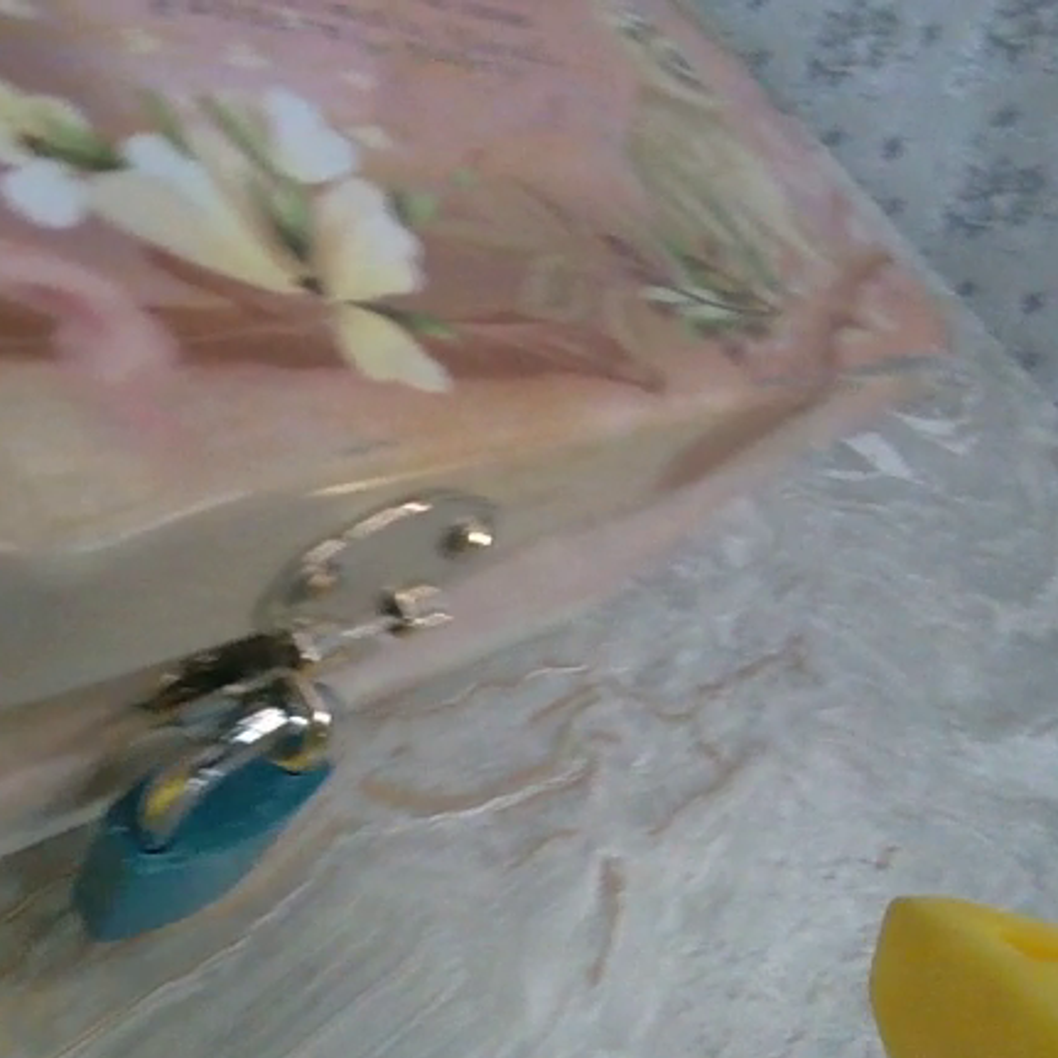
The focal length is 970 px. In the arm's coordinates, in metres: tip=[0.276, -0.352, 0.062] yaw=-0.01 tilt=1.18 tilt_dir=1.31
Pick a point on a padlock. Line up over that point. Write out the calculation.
Padlock: pixel (195, 833)
Where the gripper would land: (239, 1045)
Offset right in the image ≈ -0.021 m
Offset up in the image ≈ 0.012 m
Image right, in the arm's axes = (cos(yaw), sin(yaw)) = (cos(-0.01), sin(-0.01)) = (1.000, -0.010)
Image up, in the arm's axes = (-sin(yaw), cos(yaw)) = (0.010, 1.000)
Move = offset right · image right + offset up · image up = -0.021 · (1.000, -0.010) + 0.012 · (0.010, 1.000) = (-0.021, 0.012) m
New position = tip + move = (0.276, -0.352) + (-0.021, 0.012) = (0.255, -0.340) m
Distance to move = √((-0.021)² + 0.012²) = 0.024 m
Lined up already (within 0.02 m)? 0.024 ≥ 0.02, so no
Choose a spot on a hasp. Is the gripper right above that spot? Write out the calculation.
Hasp: pixel (359, 570)
Where the gripper would land: (239, 1045)
Offset right in the image ≈ -0.020 m, after correcting for the viewing angle (in raw pixels, the point is right of the landing spot)
Offset up in the image ≈ 0.023 m
Image right, in the arm's axes = (cos(yaw), sin(yaw)) = (cos(-0.01), sin(-0.01)) = (1.000, -0.010)
Image up, in the arm's axes = (-sin(yaw), cos(yaw)) = (0.010, 1.000)
Move = offset right · image right + offset up · image up = -0.020 · (1.000, -0.010) + 0.023 · (0.010, 1.000) = (-0.020, 0.023) m
New position = tip + move = (0.276, -0.352) + (-0.020, 0.023) = (0.256, -0.329) m
Distance to move = √((-0.020)² + 0.023²) = 0.030 m
Lined up (within 0.02 m)? 0.030 ≥ 0.02, so no
